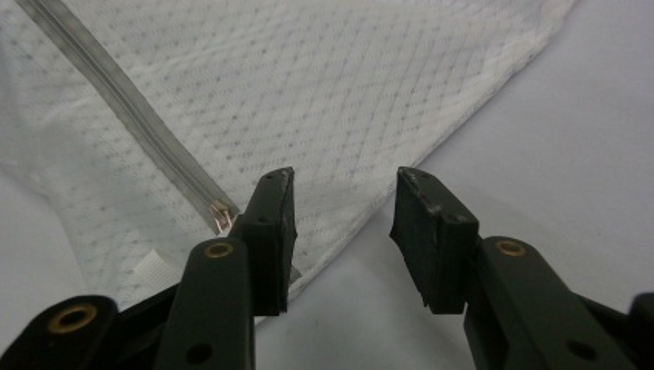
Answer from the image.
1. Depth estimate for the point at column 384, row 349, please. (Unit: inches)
4.4 in
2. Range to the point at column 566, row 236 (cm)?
11.6 cm
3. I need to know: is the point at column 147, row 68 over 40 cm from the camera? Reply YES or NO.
NO
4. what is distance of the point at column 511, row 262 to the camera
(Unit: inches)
2.6 in
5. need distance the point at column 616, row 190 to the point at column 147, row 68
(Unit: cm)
21.6 cm
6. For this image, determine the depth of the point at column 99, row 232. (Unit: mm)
144 mm
